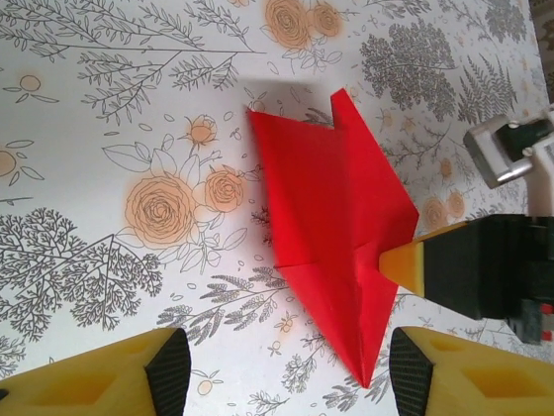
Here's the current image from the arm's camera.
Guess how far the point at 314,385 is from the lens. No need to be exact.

About 264 mm.

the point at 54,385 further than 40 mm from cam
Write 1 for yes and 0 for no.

1

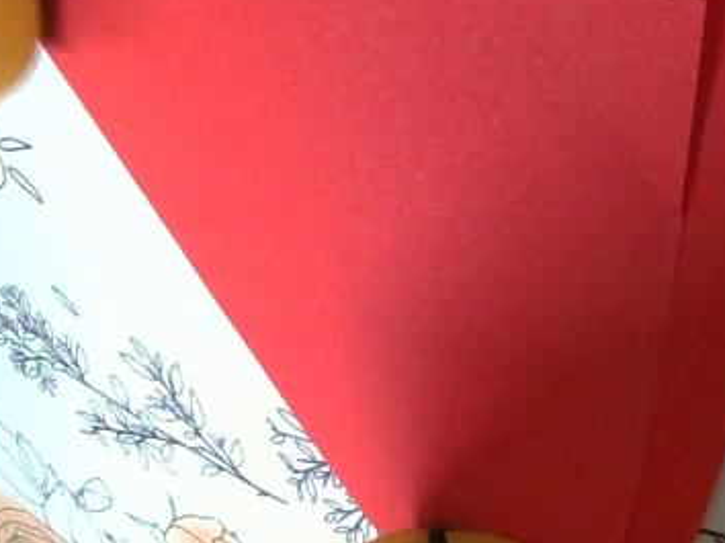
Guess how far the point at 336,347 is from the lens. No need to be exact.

About 87 mm.

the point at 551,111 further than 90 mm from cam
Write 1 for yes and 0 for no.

0

